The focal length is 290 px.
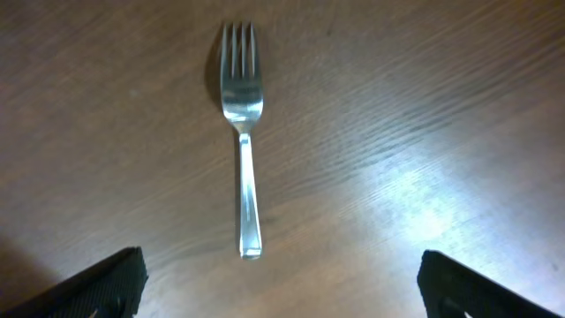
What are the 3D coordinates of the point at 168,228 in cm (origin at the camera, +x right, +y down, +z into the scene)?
(-9.1, 5.8, 23.3)

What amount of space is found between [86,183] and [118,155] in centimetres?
3.4

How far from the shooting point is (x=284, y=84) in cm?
19.8

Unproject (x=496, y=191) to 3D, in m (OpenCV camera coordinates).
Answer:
(0.193, 0.030, 0.253)

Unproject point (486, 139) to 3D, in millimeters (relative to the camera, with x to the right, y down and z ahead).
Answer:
(169, -15, 231)

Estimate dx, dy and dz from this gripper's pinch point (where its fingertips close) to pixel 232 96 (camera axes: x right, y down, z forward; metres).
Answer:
(-0.031, -0.075, 0.094)

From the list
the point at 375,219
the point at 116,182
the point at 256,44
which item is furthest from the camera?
the point at 375,219

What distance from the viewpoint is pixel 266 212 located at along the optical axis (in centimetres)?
23.7

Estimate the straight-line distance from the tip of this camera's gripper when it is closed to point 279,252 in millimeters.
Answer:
168

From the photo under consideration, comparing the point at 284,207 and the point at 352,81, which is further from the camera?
the point at 284,207

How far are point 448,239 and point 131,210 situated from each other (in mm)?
282

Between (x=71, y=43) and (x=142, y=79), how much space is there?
1.76 inches

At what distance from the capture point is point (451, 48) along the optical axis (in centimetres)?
19.9

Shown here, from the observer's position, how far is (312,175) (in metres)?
0.23

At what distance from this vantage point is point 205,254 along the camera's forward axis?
0.25 metres

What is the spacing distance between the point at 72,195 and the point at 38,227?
4.2 cm

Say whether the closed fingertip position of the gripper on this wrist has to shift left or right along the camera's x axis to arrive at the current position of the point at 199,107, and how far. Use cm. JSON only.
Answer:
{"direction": "left", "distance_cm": 5.5}

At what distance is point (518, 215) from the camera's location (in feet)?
0.88

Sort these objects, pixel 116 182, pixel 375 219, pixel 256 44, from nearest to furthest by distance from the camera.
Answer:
pixel 256 44 < pixel 116 182 < pixel 375 219

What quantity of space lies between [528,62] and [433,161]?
96 millimetres

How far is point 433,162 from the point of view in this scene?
0.770 ft

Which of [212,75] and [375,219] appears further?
[375,219]

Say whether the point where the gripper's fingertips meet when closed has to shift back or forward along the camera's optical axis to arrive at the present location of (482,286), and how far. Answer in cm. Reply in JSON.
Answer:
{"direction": "back", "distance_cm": 2.7}

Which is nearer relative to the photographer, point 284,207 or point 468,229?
point 284,207

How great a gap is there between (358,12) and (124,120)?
0.17 m

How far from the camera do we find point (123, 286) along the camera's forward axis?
82 millimetres

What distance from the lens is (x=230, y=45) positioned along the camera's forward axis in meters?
0.18
